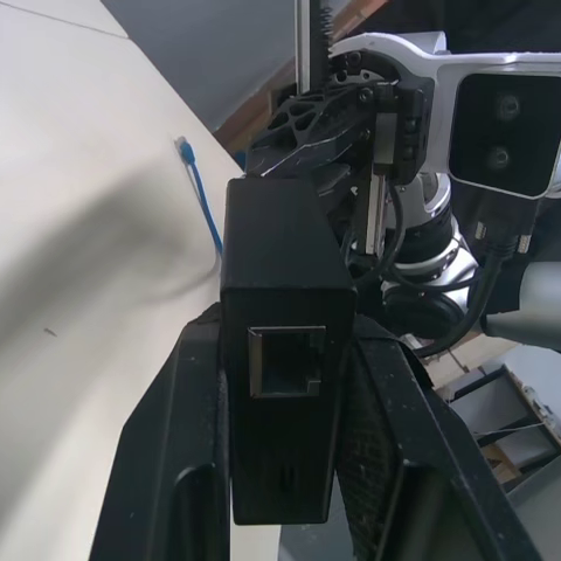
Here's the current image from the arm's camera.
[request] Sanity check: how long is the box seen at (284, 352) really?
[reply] Approximately 7.0 centimetres.
